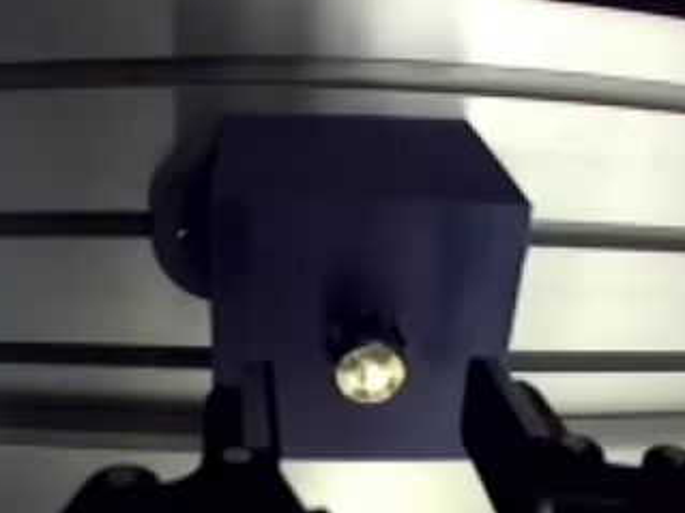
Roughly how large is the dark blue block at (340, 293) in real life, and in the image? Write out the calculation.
Physical size ≈ 9.7 cm
Endpoints: (340, 114), (340, 458)
Size in pixels = 458 − 114 = 344 px
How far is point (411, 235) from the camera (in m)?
0.185
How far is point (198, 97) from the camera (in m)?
0.241
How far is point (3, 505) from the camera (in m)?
0.311
